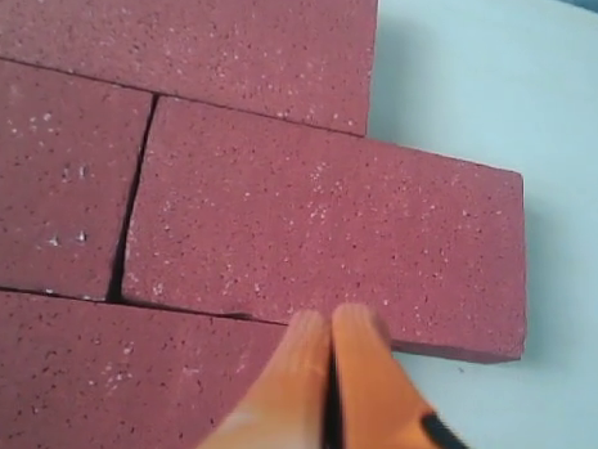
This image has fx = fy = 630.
closer to viewer pixel (x=346, y=371) vs pixel (x=235, y=380): Pixel (x=346, y=371)
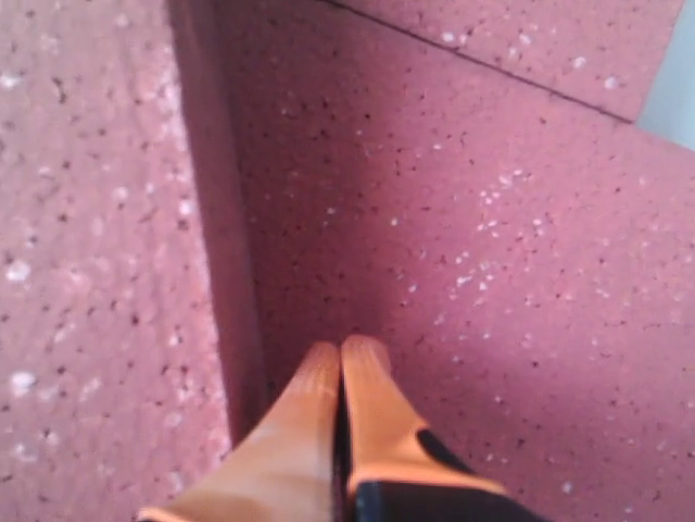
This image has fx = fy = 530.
closer to viewer pixel (x=105, y=144) vs pixel (x=541, y=390): Pixel (x=105, y=144)
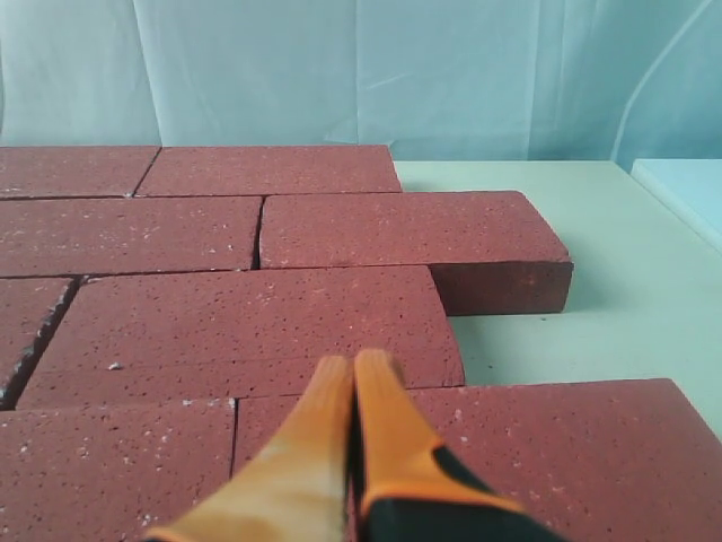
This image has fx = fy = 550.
closer to viewer pixel (x=306, y=242) vs pixel (x=156, y=122): Pixel (x=306, y=242)
